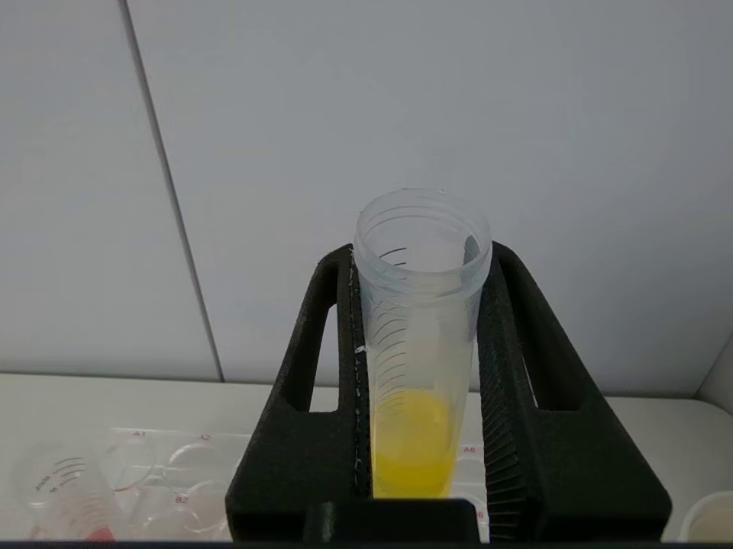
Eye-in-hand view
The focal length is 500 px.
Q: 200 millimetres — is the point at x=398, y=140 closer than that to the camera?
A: no
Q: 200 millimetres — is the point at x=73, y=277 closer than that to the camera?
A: no
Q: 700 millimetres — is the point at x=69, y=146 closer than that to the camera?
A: yes
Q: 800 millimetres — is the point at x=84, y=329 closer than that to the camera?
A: yes
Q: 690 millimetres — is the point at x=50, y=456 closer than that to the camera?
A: yes
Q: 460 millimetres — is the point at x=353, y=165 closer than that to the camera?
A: yes
